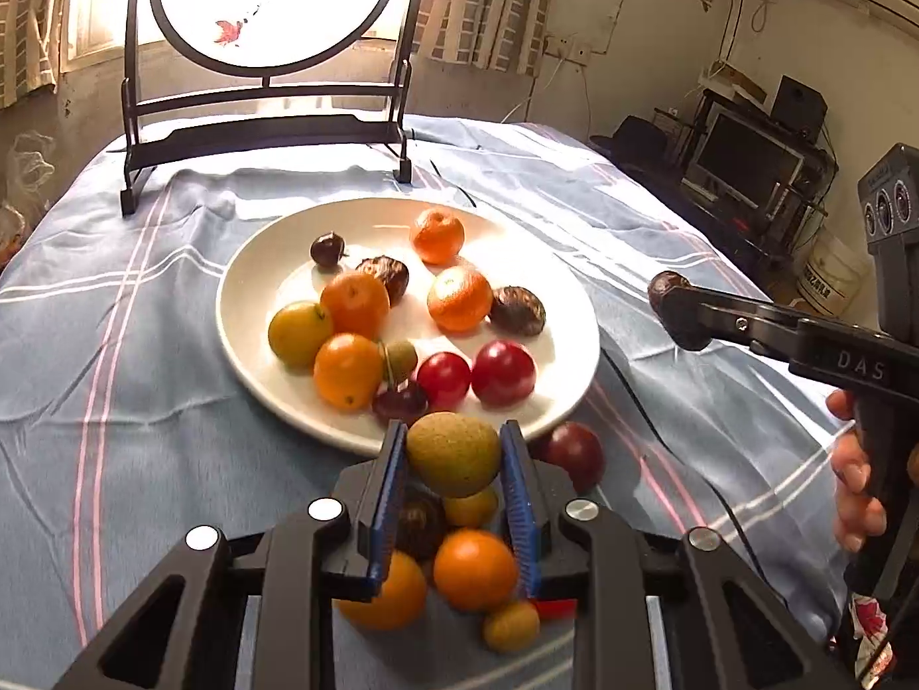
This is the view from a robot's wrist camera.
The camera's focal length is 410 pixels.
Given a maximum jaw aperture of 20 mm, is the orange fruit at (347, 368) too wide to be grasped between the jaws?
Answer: Yes.
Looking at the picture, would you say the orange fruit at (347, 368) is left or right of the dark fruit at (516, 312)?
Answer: Left.
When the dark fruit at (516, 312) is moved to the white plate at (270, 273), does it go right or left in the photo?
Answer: Left.
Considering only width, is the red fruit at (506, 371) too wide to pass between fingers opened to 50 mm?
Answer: No.
